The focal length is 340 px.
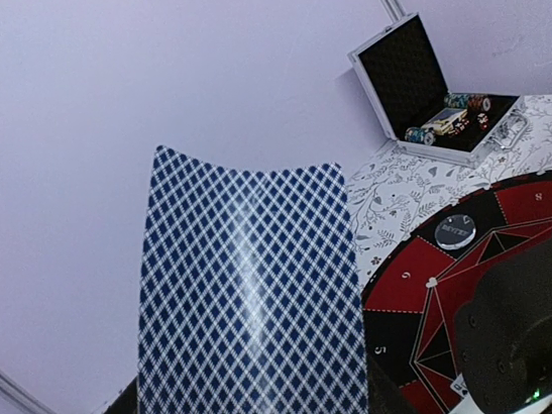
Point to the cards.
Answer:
(249, 298)

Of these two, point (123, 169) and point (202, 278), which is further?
point (123, 169)

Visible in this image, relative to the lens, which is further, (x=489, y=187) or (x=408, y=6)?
(x=408, y=6)

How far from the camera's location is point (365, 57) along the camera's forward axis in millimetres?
597

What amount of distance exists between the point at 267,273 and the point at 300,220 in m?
0.02

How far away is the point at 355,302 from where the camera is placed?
0.08 metres

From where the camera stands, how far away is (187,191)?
95 millimetres

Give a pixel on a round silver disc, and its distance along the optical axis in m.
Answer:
(454, 230), 0.440 m

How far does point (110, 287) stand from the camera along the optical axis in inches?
21.72

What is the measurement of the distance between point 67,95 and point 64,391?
1.833 feet

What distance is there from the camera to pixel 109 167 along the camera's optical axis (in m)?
0.53

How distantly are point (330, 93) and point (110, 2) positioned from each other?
0.47 m

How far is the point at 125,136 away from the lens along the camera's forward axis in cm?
53.0

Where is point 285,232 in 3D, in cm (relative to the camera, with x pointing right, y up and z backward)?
(0.3, -0.7, -9.5)

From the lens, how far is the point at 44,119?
46.2 cm

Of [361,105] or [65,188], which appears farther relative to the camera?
[361,105]

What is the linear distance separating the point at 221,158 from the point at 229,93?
0.12 metres

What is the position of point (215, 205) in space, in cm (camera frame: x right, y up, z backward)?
(-1.7, 0.0, -9.7)

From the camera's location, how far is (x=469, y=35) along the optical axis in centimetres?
64.2
